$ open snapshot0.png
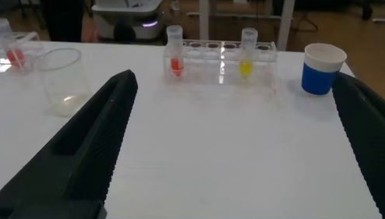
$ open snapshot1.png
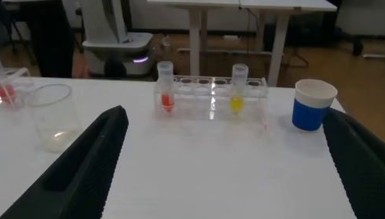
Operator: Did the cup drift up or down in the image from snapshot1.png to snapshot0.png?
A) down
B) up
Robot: B)
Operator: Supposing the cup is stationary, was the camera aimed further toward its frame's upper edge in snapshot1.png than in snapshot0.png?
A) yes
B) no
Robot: A)
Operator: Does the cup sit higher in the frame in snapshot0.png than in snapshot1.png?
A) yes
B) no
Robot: A)
